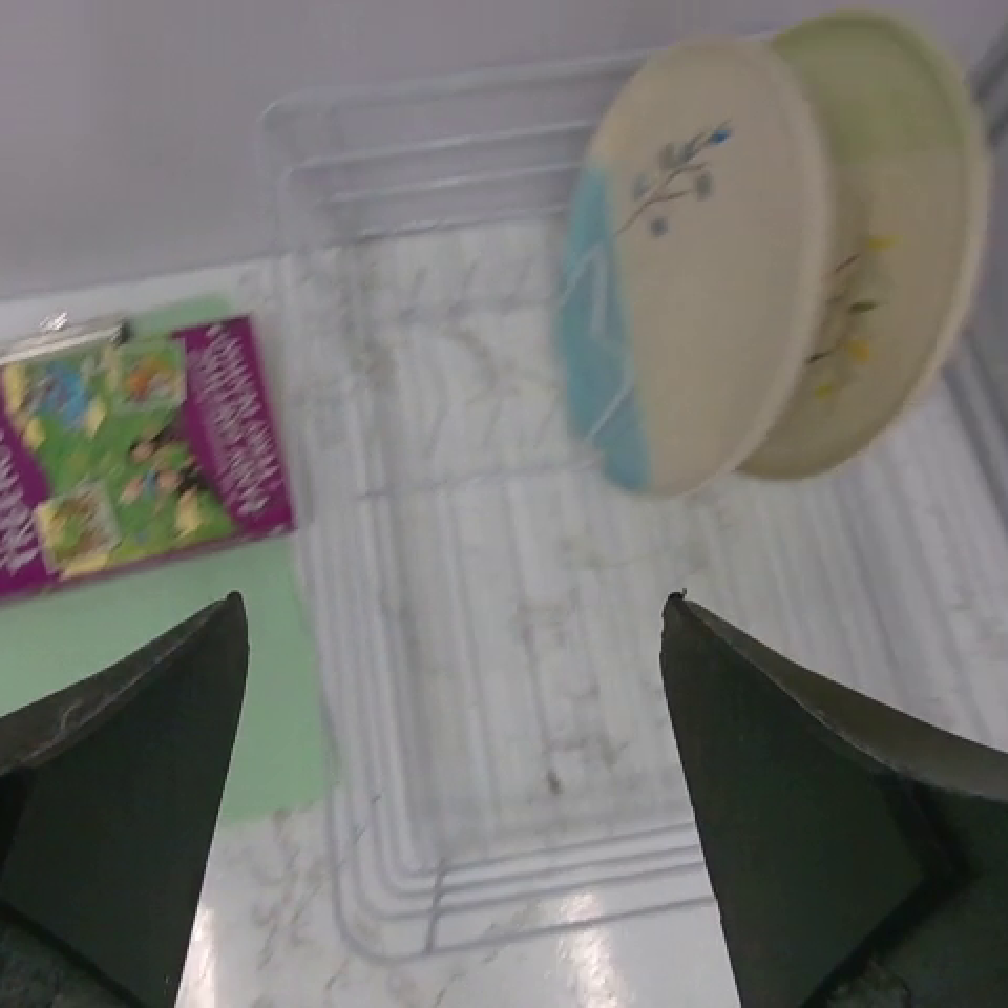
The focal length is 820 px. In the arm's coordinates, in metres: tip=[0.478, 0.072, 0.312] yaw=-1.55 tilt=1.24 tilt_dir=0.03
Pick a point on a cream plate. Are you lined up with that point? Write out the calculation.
Cream plate: pixel (702, 219)
Spot straight below the gripper: (468, 752)
Error right in the image: about 0.104 m
Error up in the image: about 0.208 m
Image right, in the arm's axes = (cos(yaw), sin(yaw)) = (cos(-1.55), sin(-1.55)) = (0.021, -1.000)
Image up, in the arm's axes = (-sin(yaw), cos(yaw)) = (1.000, 0.021)
Move = error right * image right + error up * image up = 0.104 * (0.021, -1.000) + 0.208 * (1.000, 0.021) = (0.210, -0.100) m
Target = tip + move = (0.478, 0.072) + (0.210, -0.100) = (0.688, -0.028) m
Distance to move = sqrt(0.210^2 + (-0.100)^2) = 0.233 m
Lined up (within 0.02 m)? 0.233 >= 0.02, so no
